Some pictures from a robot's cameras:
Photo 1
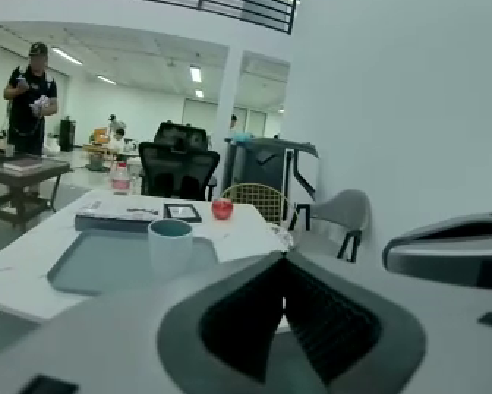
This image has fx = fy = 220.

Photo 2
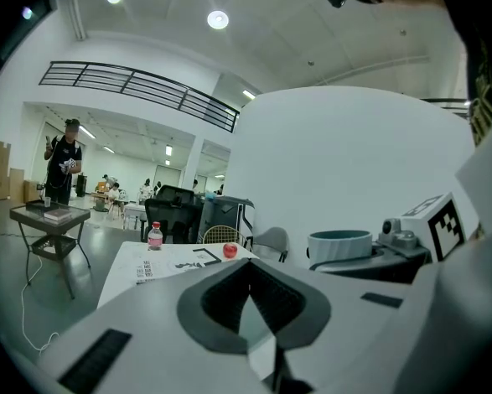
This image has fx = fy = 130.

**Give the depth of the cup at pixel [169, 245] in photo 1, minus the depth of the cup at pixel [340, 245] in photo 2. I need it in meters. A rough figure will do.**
0.3 m

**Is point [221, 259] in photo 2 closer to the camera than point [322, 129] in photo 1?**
yes

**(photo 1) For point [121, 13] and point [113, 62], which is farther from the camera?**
point [113, 62]

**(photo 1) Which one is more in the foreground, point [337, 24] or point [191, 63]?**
point [337, 24]

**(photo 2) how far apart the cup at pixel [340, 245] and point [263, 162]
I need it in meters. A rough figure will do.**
2.1 m

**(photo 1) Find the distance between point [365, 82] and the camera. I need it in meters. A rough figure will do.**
1.3 m

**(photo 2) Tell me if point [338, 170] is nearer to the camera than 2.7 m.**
yes

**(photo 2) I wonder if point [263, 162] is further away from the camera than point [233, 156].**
no

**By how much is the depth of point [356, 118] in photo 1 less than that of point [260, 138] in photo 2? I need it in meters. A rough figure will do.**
0.8 m

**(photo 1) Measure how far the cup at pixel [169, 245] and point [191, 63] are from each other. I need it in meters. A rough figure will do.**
4.6 m

